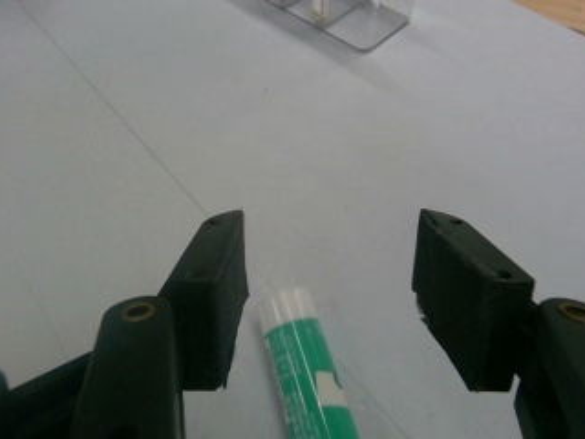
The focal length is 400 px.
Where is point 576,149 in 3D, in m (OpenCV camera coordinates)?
(0.172, -0.043, 0.237)

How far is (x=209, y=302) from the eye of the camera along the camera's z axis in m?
0.072

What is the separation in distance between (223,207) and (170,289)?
15.1cm

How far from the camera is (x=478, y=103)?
258mm

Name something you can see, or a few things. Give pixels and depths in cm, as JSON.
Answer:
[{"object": "tube", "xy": [302, 357], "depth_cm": 15.6}]

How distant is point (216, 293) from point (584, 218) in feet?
0.729

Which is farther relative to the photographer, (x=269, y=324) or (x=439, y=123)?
(x=439, y=123)

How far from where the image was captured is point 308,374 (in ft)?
0.500

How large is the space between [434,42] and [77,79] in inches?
10.16

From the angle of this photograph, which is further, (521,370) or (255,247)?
(255,247)

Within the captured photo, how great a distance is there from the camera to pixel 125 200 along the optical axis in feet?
0.742

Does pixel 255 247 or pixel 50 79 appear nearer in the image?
pixel 255 247

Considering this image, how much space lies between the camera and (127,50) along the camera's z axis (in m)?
0.296

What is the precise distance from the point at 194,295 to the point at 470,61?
0.923 feet

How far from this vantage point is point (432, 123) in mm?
249

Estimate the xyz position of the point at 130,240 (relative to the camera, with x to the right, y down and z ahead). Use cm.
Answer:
(-8.6, 1.1, 21.3)

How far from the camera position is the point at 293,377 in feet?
0.501

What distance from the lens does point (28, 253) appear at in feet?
0.690
